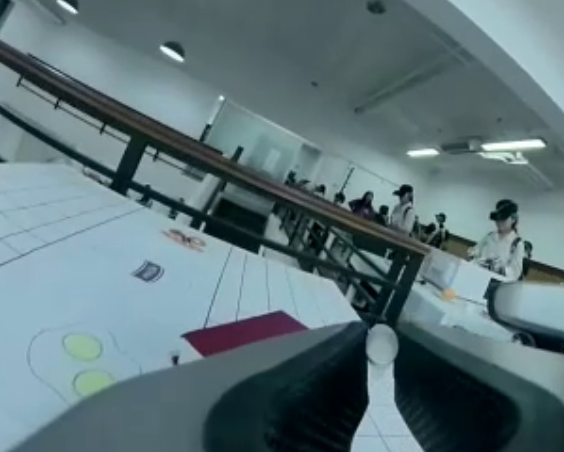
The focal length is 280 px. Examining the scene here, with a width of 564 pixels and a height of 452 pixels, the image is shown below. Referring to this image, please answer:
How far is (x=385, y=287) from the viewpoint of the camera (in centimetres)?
129.1

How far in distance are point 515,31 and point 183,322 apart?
1.94 metres

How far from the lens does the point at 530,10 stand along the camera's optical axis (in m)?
0.98

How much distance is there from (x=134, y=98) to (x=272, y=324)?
6063 mm

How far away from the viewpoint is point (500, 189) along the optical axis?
418.9 cm

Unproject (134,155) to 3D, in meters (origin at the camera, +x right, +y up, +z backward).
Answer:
(-0.548, 0.241, -1.040)

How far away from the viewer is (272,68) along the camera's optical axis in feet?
16.74

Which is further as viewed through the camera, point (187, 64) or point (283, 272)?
point (187, 64)

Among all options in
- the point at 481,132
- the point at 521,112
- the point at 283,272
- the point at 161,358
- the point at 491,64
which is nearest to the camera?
the point at 161,358

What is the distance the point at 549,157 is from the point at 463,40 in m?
3.84

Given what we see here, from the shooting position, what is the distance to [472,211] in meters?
4.61

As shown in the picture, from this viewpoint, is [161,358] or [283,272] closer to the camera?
[161,358]

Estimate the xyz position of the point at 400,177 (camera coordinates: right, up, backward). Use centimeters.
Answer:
(235.5, 95.6, -532.8)

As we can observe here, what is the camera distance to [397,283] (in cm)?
126.1

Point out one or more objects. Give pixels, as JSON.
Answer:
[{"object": "straw", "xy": [376, 351]}]

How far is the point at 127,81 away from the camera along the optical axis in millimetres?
5119

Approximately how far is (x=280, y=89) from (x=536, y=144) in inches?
178.28

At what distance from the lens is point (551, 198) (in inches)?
126.22
